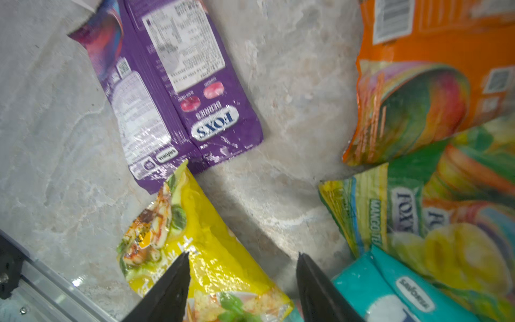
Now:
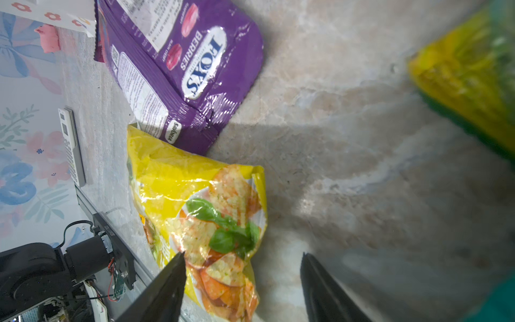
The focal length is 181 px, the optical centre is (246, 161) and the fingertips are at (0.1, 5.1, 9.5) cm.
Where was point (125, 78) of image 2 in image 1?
[129, 92]
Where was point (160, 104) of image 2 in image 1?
[165, 131]
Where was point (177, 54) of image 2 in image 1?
[194, 104]
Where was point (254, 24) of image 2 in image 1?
[258, 119]
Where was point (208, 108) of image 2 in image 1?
[206, 150]
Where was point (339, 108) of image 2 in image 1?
[289, 185]
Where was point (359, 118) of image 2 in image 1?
[296, 193]
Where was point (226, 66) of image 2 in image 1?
[231, 133]
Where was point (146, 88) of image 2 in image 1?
[153, 112]
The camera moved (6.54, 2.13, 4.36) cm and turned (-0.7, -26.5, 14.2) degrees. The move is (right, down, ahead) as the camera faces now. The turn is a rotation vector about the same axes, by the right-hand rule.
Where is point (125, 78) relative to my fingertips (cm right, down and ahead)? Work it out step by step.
Same point in image 1: (129, 92)
Lens distortion: small
Without the rotation = (129, 92) rotated by (0.7, 26.5, -14.2) degrees = (214, 118)
Disparity in x = 214 - 125 = 89 px
Pixels from centre = 214 - 246 = -32 px
Depth = (focal length * move right - pixels from centre * move ahead) / disparity = (181 * 6.54 - (-32) * 4.36) / 89 = (1183.74 - (-139.52)) / 89 = 1323.26 / 89 = 14.9 cm
Right of the camera ≈ -10.0 cm
Down from the camera ≈ -6.3 cm
Offset = (right, down, depth) - fingertips = (-10.0, -6.3, 14.9) - (0.1, 5.1, 9.5) = (-10.1, -11.4, 5.4) cm
Between the fingers? no
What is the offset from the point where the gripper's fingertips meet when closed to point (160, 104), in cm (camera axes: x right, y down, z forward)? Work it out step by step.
Same point in image 1: (165, 131)
Lens distortion: small
Without the rotation = (165, 131) rotated by (0.7, 26.5, -14.2) degrees = (248, 141)
Disparity in x = 248 - 160 = 88 px
Pixels from centre = 248 - 246 = 2 px
Depth = (focal length * move right - pixels from centre * move ahead) / disparity = (181 * 6.54 - 2 * 4.36) / 88 = (1183.74 - 8.72) / 88 = 1175.02 / 88 = 13.4 cm
Right of the camera ≈ -6.3 cm
Down from the camera ≈ -3.9 cm
Offset = (right, down, depth) - fingertips = (-6.3, -3.9, 13.4) - (0.1, 5.1, 9.5) = (-6.4, -9.0, 3.9) cm
Between the fingers? no
